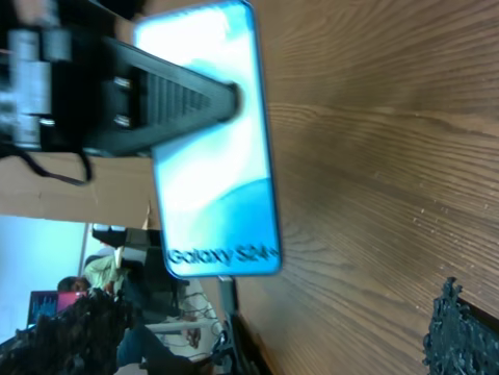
Query: How far off is the phone from whoever took this picture?
Result: 19.5cm.
Query: Determine the lateral and vertical displacement of the end effector required to align it with the phone in the gripper's frame.
Result: Left 4.0cm / up 0.1cm.
